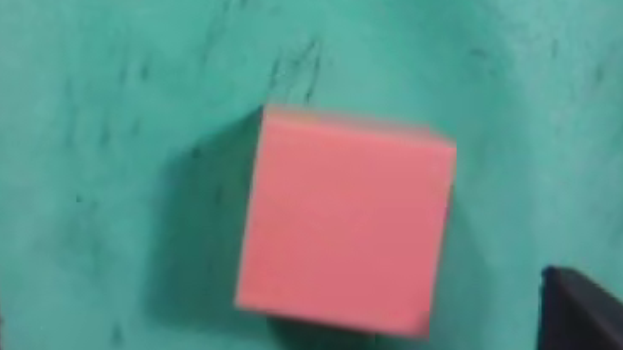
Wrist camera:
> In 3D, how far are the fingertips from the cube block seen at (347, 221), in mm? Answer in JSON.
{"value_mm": 18}
